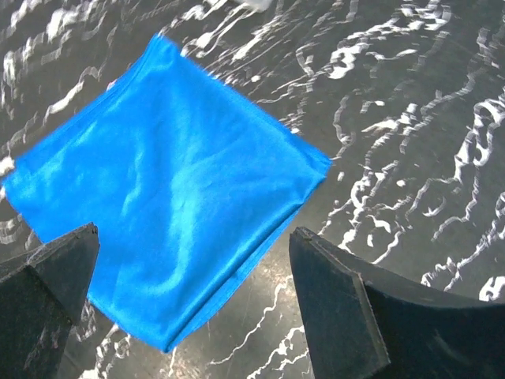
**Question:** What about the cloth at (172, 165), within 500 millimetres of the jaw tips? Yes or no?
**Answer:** Yes.

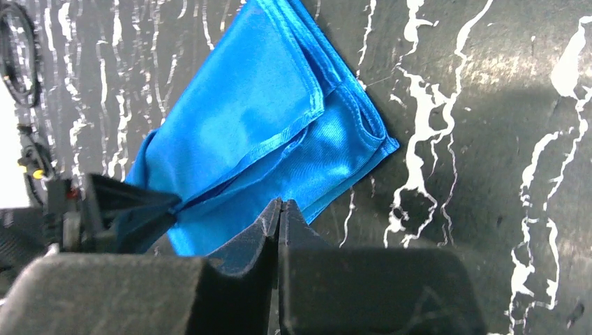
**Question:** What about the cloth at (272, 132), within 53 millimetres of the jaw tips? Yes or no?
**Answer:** No.

